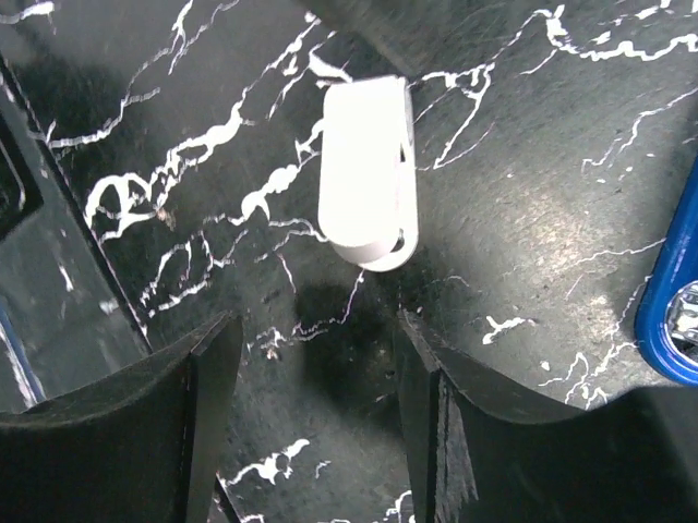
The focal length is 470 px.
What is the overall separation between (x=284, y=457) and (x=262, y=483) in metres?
0.015

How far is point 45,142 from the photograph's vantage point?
222mm

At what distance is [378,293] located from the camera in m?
0.180

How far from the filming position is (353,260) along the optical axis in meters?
0.153

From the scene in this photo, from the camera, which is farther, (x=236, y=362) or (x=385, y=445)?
(x=385, y=445)

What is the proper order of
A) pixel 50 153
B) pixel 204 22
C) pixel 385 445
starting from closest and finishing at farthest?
pixel 385 445 → pixel 204 22 → pixel 50 153

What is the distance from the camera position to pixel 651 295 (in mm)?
153

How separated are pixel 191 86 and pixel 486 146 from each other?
125 mm

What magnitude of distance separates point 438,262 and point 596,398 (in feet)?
0.230

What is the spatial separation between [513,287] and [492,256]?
13mm

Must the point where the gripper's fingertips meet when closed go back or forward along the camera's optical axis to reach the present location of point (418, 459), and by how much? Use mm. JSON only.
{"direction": "back", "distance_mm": 53}

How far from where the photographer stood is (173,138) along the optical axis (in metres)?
0.203

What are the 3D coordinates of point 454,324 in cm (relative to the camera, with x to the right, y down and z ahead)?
(3.8, 2.3, 17.3)

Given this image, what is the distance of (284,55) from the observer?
19.1cm

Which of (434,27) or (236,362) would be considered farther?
(434,27)

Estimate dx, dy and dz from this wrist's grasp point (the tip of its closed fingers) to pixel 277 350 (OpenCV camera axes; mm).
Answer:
(-18, 17, 41)

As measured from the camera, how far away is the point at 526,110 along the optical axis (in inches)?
6.59

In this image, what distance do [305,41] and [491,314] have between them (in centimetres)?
12.8

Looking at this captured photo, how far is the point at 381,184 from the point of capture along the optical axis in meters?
0.141

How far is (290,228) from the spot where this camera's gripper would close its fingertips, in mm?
53

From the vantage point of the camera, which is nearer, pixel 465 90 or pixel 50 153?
pixel 465 90

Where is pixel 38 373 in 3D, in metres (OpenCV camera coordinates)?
(-0.150, 0.054, 0.223)

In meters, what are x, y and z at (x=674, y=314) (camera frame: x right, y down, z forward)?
(0.101, 0.016, 0.147)

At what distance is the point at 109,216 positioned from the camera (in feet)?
0.693

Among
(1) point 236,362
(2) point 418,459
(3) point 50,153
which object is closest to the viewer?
(2) point 418,459

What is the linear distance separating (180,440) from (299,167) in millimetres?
125

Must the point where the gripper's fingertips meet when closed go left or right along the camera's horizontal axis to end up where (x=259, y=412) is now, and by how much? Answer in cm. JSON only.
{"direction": "left", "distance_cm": 2.6}
